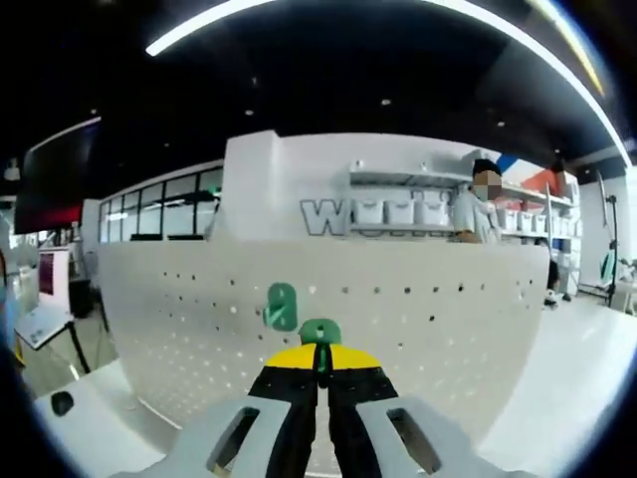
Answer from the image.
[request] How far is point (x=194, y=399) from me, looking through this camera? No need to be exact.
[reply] 8 inches, roughly.
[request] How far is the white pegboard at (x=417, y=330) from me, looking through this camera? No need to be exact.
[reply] 6 inches, roughly.
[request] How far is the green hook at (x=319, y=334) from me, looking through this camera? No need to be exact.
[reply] 5 inches, roughly.
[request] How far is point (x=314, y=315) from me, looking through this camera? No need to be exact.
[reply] 7 inches, roughly.
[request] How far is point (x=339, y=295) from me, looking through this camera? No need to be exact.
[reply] 7 inches, roughly.
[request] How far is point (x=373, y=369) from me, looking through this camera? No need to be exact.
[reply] 3 inches, roughly.
